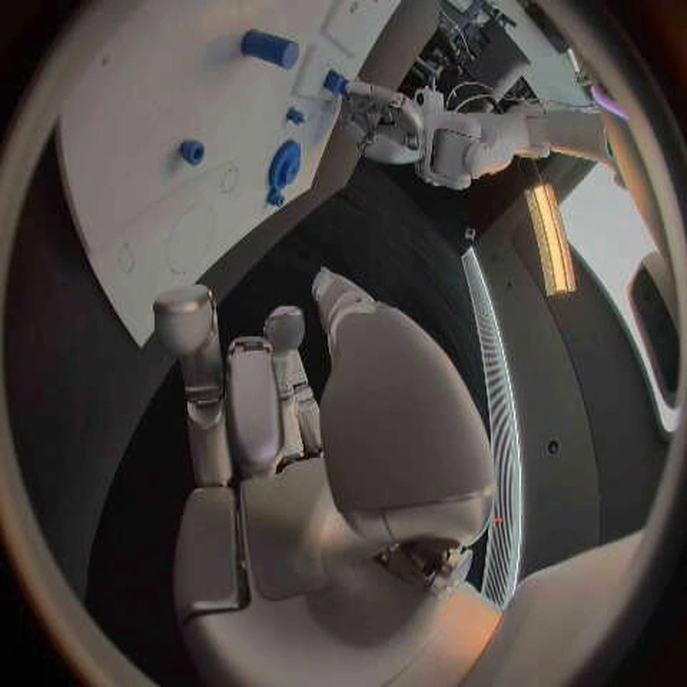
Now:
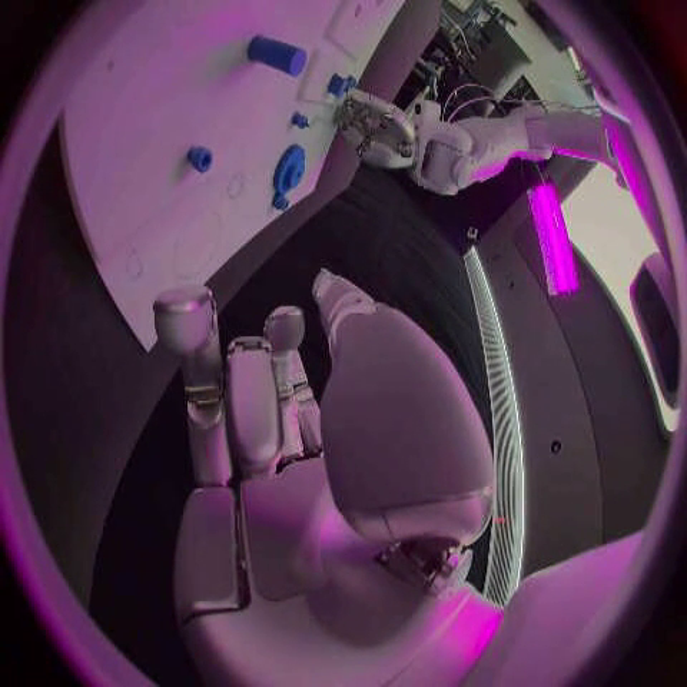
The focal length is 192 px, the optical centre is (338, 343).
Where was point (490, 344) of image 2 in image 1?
[487, 343]
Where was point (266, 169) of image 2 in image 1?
[261, 165]
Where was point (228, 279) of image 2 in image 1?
[222, 276]
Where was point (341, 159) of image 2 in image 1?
[338, 157]
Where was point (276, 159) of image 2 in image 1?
[271, 155]
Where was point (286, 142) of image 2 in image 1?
[282, 137]
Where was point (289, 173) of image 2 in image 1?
[285, 169]
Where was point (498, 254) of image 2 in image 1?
[497, 255]
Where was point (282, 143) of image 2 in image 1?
[277, 139]
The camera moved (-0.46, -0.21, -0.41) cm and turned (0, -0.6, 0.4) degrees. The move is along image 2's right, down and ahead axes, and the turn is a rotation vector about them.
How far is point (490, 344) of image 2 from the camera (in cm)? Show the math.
Same point in image 1: (487, 343)
Lens distortion: too large to triangulate
Depth by eye ≈ 139.3 cm
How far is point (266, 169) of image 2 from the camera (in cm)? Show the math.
Same point in image 1: (261, 165)
Lens distortion: too large to triangulate
Depth by eye ≈ 18.8 cm
